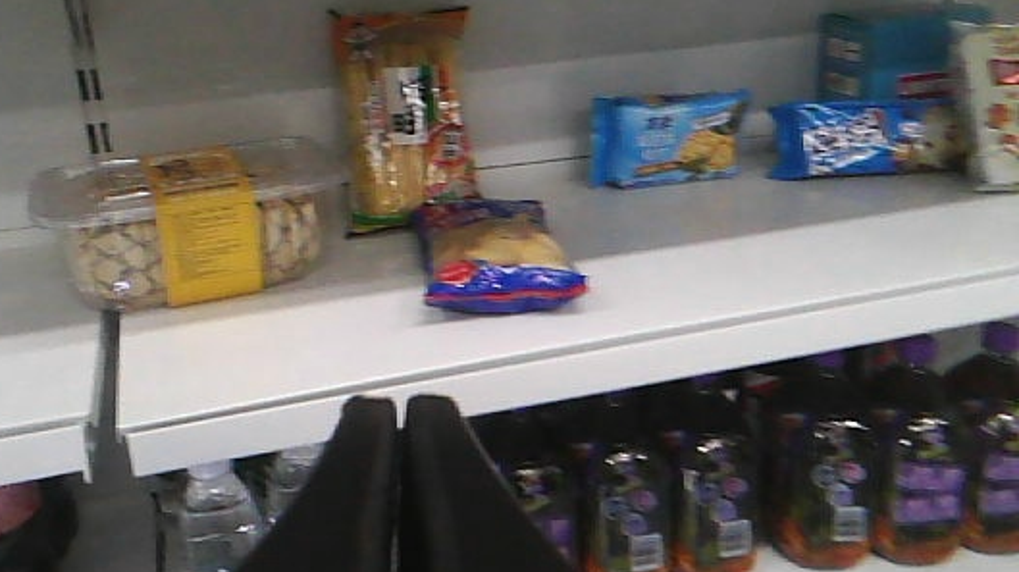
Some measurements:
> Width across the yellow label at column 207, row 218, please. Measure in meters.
0.07 m
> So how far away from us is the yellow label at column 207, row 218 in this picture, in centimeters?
70 cm
